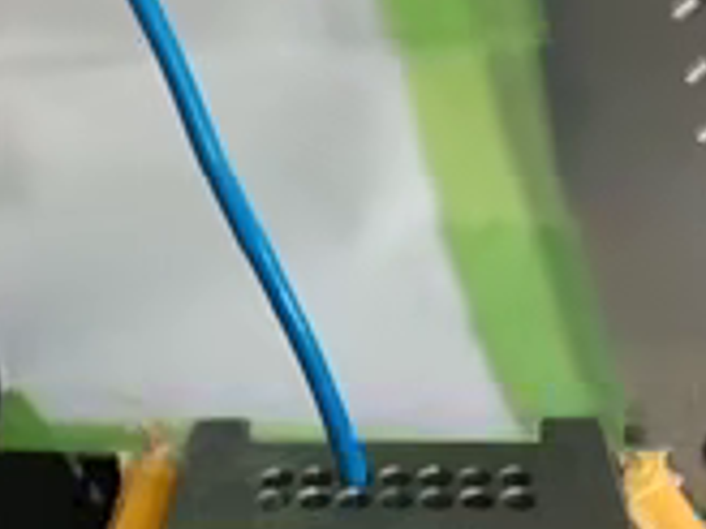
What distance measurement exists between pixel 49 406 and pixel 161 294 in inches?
4.99

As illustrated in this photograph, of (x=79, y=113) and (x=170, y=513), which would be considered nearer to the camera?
(x=170, y=513)

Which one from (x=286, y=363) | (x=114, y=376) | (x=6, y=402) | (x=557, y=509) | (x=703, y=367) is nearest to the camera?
(x=557, y=509)

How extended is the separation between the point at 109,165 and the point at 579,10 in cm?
19.1

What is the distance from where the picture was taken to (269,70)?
1.264 ft

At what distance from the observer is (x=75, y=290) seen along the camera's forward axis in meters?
0.522

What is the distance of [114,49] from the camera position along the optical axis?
1.341ft

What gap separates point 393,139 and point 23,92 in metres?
0.140

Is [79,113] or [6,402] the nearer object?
[79,113]

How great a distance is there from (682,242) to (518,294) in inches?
2.40

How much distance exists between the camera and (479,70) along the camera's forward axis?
355 millimetres

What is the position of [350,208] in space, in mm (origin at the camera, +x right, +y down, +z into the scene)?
(-1, -18, 416)

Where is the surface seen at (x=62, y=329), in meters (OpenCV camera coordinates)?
(-0.122, 0.027, 0.546)

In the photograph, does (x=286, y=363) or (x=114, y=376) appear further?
(x=114, y=376)

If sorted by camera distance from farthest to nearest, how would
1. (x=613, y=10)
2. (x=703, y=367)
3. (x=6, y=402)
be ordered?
(x=6, y=402)
(x=703, y=367)
(x=613, y=10)

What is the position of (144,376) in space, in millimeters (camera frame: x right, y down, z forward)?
(-88, 47, 543)

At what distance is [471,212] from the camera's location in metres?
0.398

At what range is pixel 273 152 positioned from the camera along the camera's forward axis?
1.347 feet

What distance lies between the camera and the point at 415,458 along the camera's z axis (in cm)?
12.0

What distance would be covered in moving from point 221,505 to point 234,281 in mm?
359

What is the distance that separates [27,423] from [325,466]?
518 millimetres

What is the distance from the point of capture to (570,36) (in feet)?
1.107

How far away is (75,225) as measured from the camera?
19.34 inches
